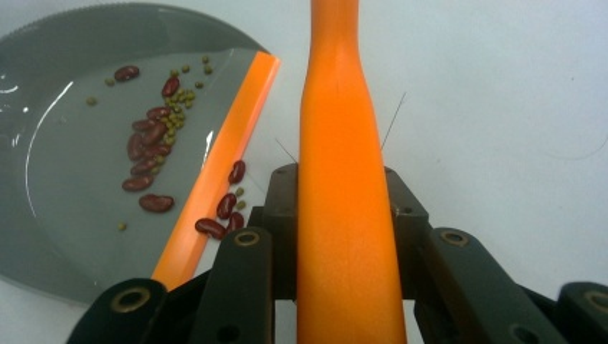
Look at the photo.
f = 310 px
greater camera distance (the handle at pixel <344, 178>, the lip at pixel <215, 172>):
The lip
sensor-to-pan at pixel <65, 178> distance:
18.2 cm
more distant: pixel <224, 103> or pixel <101, 16>:
Pixel <101, 16>
distance from the pan at pixel <65, 178> to pixel <224, 103>:
10.3 cm
pixel <162, 227> camera distance:
16.6 cm
distance from camera to pixel <188, 126>:
19.7 cm
depth to pixel <423, 103>:
19.7 cm
